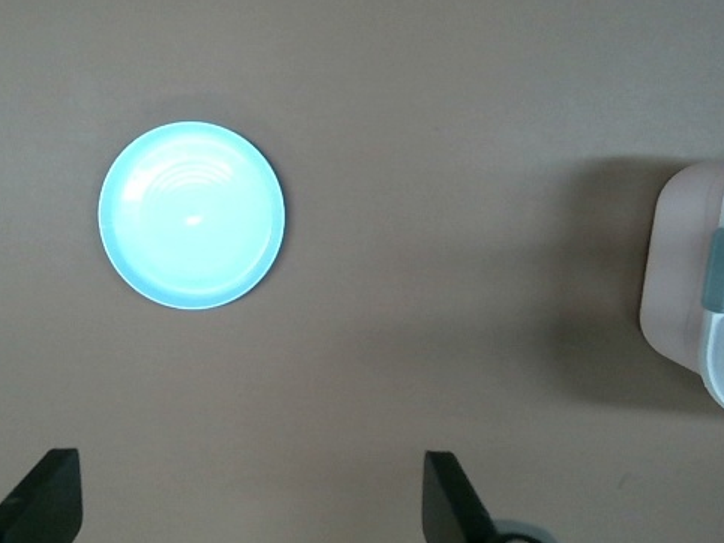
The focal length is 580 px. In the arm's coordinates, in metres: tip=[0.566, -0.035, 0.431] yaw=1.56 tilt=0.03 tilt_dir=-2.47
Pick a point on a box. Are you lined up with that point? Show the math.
Box: at (721, 291)
Going straight down, the gripper lands at: (286, 297)
Gap right in the picture ≈ 0.332 m
Gap up in the picture ≈ 0.020 m
Picture right, in the arm's axes = (cos(yaw), sin(yaw)) = (cos(1.56), sin(1.56)) = (0.011, 1.000)
Picture up, in the arm's axes = (-sin(yaw), cos(yaw)) = (-1.000, 0.011)
Move = gap right × picture right + gap up × picture up = 0.332 × (0.011, 1.000) + 0.020 × (-1.000, 0.011) = (-0.016, 0.332) m
Goal = tip + move = (0.566, -0.035) + (-0.016, 0.332) = (0.550, 0.297) m
Distance to move = √((-0.016)² + 0.332²) = 0.332 m
Lined up (within 0.02 m)? 0.332 ≥ 0.02, so no
